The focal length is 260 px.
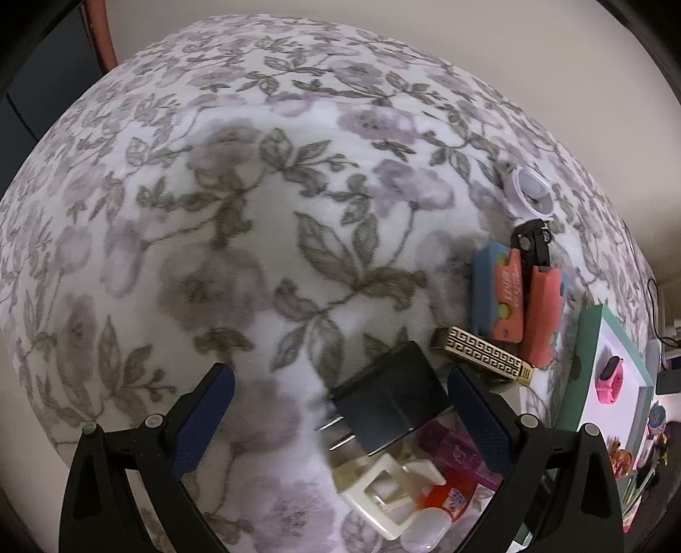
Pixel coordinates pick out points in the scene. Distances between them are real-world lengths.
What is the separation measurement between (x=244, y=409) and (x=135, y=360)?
80 millimetres

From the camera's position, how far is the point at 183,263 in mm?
146

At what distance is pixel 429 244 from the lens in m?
0.172

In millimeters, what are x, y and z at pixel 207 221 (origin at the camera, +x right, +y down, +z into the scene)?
(-88, -48, 156)

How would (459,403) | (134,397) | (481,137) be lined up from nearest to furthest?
(459,403) → (134,397) → (481,137)

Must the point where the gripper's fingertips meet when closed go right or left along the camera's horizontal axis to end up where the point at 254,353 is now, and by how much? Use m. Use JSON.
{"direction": "left", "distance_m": 0.048}

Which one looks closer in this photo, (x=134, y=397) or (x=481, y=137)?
(x=134, y=397)

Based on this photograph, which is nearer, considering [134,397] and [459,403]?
[459,403]

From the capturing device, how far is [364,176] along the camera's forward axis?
0.589ft

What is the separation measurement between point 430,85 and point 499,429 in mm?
357

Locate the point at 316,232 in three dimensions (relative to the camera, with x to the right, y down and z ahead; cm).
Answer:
(-1.4, -3.8, 16.3)

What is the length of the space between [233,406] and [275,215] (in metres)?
0.122

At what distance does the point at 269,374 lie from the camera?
13.7 centimetres

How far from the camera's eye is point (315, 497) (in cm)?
12.1

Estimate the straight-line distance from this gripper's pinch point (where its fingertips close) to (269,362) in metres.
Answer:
0.040

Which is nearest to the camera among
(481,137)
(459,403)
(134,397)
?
(459,403)

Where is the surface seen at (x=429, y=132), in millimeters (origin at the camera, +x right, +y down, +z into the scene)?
(84, -150, 202)

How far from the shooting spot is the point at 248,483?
4.63 inches

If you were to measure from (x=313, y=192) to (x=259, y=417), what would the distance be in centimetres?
14.7

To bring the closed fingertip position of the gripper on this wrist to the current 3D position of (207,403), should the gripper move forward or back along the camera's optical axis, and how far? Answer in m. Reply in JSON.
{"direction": "back", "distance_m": 0.049}

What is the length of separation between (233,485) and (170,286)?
0.130 metres

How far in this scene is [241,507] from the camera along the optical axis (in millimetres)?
112

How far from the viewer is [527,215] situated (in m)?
0.190

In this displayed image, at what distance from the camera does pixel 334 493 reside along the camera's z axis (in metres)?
0.123

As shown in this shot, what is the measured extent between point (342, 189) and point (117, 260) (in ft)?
0.575

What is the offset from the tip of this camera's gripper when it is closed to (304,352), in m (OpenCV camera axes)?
(-0.020, -0.001, 0.013)

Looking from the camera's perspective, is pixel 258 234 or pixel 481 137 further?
pixel 481 137
